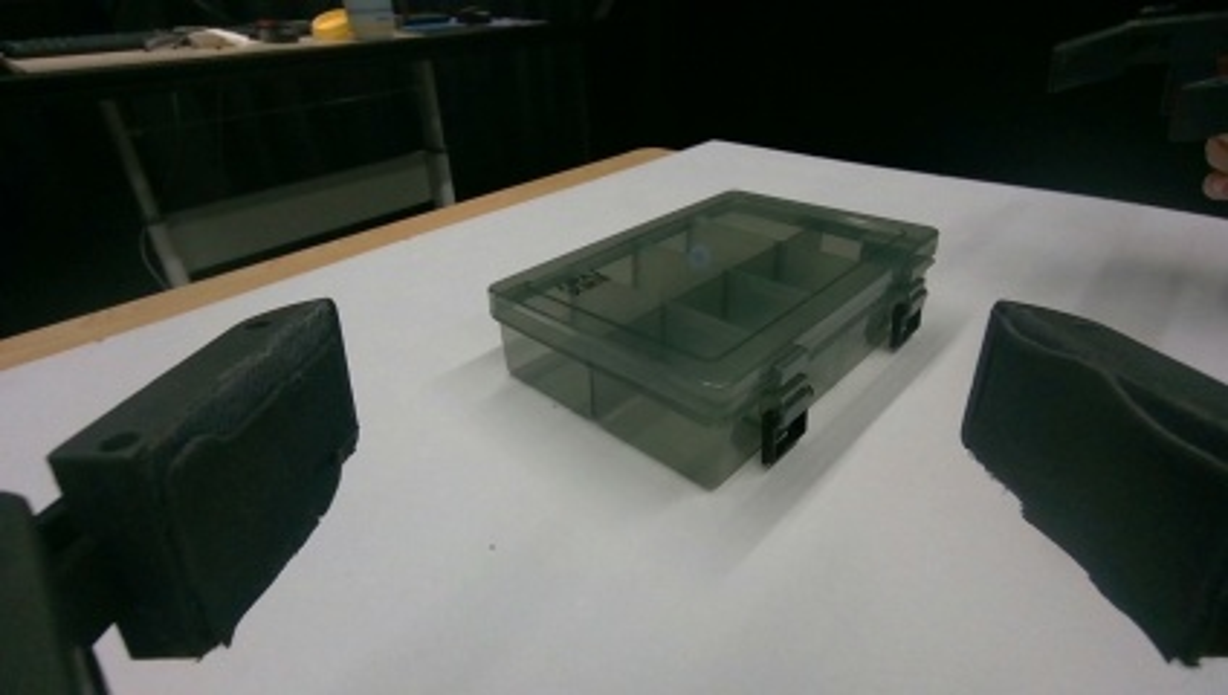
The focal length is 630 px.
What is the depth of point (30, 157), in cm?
127.6
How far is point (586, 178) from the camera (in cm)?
67.9
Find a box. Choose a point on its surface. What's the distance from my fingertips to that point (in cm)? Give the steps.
Where the fingertips would meet: pixel (670, 359), depth: about 11.2 cm
Box: pixel (684, 328), depth: about 27.4 cm
Ahead = object depth - fingertip depth = 27.4 - 11.2 = 16.2 cm
Right of the fingertips: about 2.1 cm
Down from the fingertips: about -1.0 cm
Total distance = sqrt(ahead^2 + right^2 + down^2) = sqrt(16.2^2 + 2.1^2 + (-1.0)^2) = 16.4 cm
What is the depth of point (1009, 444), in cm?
7.7
